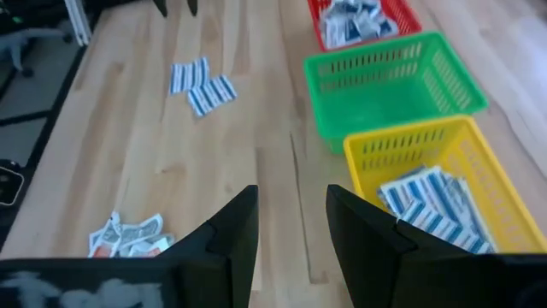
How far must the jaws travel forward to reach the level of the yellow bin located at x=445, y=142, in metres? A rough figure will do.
0.15 metres
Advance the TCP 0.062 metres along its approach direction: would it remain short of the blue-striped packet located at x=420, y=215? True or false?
true
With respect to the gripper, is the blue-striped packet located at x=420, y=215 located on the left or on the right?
right
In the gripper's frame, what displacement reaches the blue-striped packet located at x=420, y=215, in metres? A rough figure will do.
right: 0.12 metres; down: 0.08 metres; forward: 0.11 metres
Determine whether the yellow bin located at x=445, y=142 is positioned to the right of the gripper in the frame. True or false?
true
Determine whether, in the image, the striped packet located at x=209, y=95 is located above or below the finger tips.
above
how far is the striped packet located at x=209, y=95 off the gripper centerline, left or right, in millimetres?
left: 100 millimetres
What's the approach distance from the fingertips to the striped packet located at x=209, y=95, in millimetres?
302 millimetres
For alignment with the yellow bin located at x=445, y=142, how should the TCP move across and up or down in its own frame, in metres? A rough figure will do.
right: 0.15 metres; down: 0.03 metres
